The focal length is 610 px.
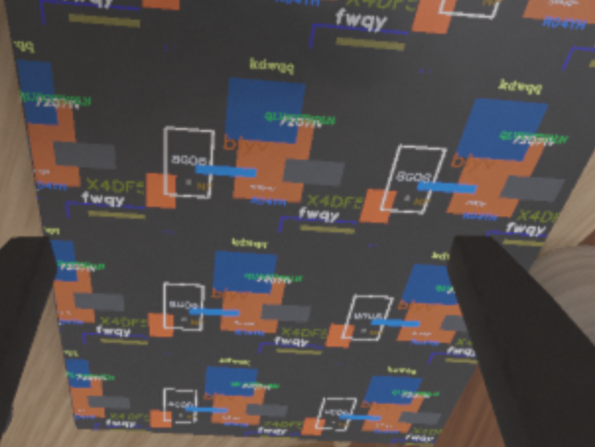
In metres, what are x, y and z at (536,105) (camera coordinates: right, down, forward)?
(0.057, -0.028, 0.146)

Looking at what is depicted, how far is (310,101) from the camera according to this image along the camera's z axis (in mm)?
142

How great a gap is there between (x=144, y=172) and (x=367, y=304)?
8.3cm

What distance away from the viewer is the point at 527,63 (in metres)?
0.138

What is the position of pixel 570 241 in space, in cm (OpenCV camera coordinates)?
(8.7, 0.5, 20.5)

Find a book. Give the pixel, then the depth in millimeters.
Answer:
[302, 117], 145 millimeters

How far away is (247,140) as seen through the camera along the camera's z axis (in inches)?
5.88

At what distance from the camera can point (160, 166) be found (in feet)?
0.505

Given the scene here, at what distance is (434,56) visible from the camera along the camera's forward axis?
0.444ft

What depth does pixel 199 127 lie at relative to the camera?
146mm

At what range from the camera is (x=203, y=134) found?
14.7 centimetres

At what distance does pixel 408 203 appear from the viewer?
0.167m
